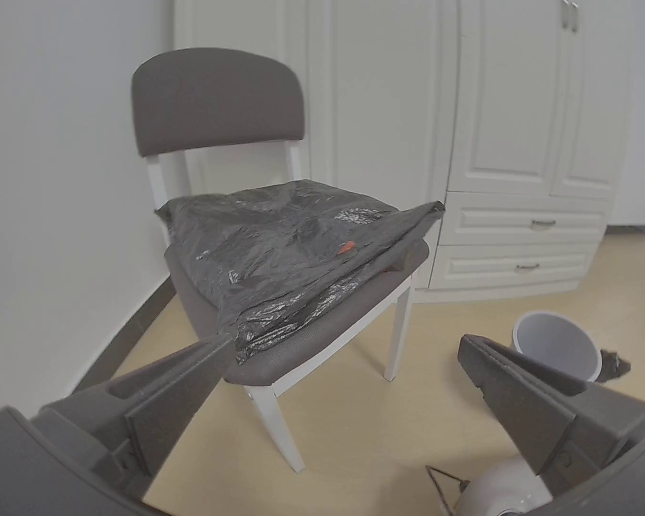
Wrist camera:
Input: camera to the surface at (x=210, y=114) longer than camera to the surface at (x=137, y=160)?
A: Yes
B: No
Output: B: No
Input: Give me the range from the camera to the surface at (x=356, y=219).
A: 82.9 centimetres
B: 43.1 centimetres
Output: B: 43.1 centimetres
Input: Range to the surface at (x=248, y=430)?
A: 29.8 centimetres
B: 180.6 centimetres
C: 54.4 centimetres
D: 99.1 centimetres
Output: C: 54.4 centimetres
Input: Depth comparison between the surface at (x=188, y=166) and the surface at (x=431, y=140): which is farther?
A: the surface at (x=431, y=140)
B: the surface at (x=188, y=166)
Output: B: the surface at (x=188, y=166)
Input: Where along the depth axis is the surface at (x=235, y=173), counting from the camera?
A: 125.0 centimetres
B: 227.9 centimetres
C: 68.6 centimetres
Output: C: 68.6 centimetres
